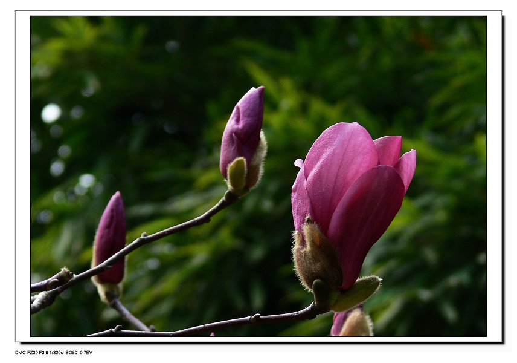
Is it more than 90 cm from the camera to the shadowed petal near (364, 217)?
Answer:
No.
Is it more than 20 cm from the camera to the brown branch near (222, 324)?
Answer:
Yes.
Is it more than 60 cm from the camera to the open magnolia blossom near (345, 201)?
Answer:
No.
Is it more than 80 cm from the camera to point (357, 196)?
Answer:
No.
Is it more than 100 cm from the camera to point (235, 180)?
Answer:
No.
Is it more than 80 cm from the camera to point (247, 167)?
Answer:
No.
